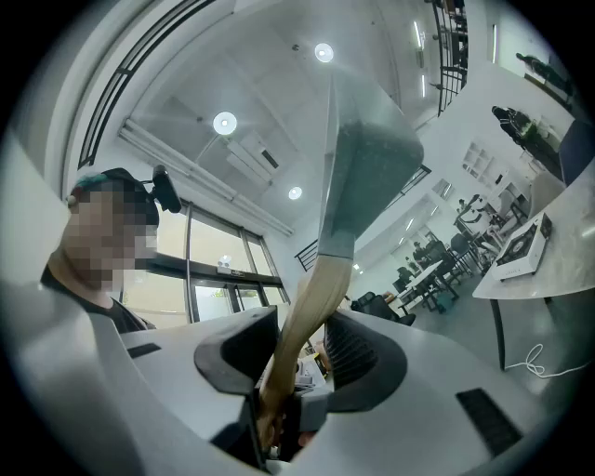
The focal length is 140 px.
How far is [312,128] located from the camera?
4.316 metres

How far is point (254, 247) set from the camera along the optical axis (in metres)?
4.318

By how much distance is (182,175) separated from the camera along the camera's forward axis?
2535mm

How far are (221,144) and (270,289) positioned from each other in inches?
168.21

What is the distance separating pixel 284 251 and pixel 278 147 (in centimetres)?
373.7

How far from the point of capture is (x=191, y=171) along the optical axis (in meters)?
2.630

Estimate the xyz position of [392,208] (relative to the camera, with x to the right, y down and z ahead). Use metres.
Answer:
(3.209, -1.076, 4.300)

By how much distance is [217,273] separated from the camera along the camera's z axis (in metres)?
2.401

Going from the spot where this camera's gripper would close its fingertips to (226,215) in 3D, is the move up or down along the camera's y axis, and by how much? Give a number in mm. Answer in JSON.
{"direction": "up", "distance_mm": 754}

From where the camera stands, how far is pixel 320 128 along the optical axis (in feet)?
14.453

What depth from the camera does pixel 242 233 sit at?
4.090 m

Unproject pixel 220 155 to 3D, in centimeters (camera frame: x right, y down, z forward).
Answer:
(-233.2, -248.2, 347.3)

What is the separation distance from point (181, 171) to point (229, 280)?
265.8 cm

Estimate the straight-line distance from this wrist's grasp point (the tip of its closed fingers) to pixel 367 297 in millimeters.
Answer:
2763

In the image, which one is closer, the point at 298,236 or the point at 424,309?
the point at 424,309

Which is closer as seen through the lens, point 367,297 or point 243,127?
point 367,297

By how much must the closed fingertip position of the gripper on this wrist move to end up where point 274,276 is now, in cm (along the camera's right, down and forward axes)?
(-70.6, 99.2, 377.7)

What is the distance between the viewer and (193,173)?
8.844ft

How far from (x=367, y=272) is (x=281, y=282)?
583.6 centimetres

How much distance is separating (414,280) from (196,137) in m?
6.208

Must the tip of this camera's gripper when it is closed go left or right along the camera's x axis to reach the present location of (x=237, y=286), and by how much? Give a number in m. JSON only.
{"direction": "left", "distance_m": 1.253}

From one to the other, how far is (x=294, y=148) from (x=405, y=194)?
14.303 ft

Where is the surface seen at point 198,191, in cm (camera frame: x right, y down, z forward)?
(-245.6, -116.0, 288.7)

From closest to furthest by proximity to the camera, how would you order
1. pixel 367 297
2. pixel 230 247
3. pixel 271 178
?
pixel 367 297 < pixel 230 247 < pixel 271 178

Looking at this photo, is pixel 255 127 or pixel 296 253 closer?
pixel 255 127

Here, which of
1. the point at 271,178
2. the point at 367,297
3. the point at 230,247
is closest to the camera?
the point at 367,297

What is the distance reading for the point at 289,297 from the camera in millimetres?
3770
